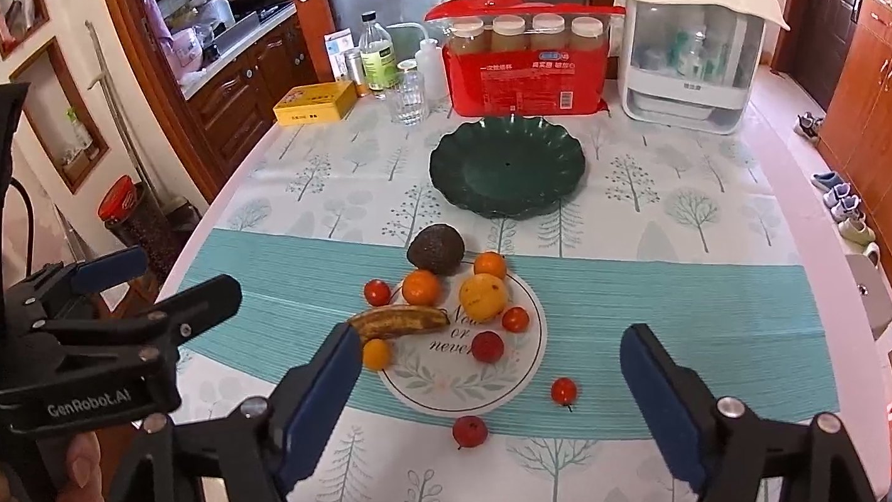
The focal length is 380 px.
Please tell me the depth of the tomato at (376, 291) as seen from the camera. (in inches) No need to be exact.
17 inches
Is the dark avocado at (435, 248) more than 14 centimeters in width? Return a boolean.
false
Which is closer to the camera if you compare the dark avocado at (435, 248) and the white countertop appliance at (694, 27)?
the dark avocado
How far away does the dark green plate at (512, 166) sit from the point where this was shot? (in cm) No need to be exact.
60 centimeters
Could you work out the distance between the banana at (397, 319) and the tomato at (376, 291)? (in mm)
53 millimeters
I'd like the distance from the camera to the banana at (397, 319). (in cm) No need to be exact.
41 centimeters
